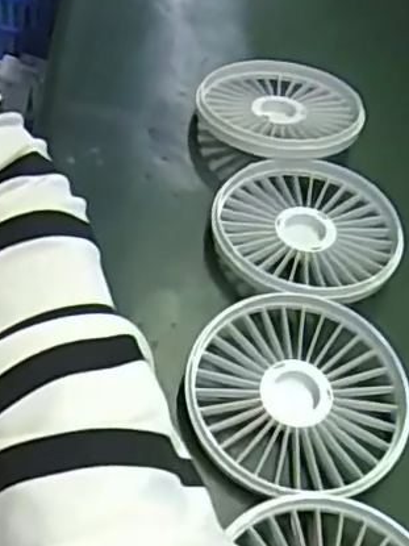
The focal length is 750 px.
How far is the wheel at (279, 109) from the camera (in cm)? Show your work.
Endpoints: (195, 106), (365, 112)
Actual span ≈ 9.4 cm
Apparent span = √((365 - 195)² + (112 - 106)²) = 170 px
Depth = focal length · actual span / apparent span = 750 · 9.4 / 170 = 41.5 cm
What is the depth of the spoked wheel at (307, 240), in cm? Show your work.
Endpoints: (210, 228), (403, 229)
Actual span ≈ 9.4 cm
Apparent span = √((403 - 210)² + (229 - 228)²) = 193 px
Depth = focal length · actual span / apparent span = 750 · 9.4 / 193 = 36.5 cm
